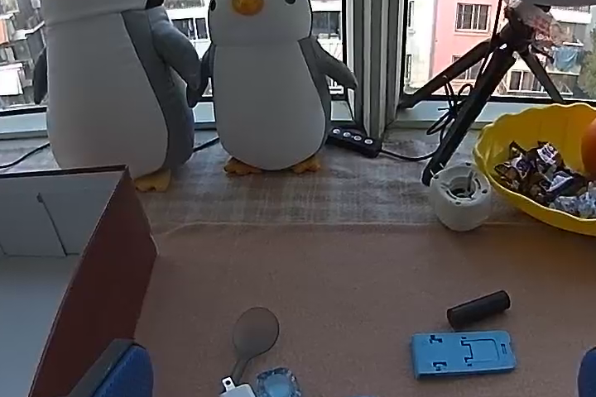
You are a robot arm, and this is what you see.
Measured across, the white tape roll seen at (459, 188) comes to 5.6 centimeters.
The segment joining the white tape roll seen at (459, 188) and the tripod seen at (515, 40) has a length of 16.3 centimeters.
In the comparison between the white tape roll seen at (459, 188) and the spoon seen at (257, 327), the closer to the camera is the spoon.
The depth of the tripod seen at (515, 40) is 48.4 centimeters.
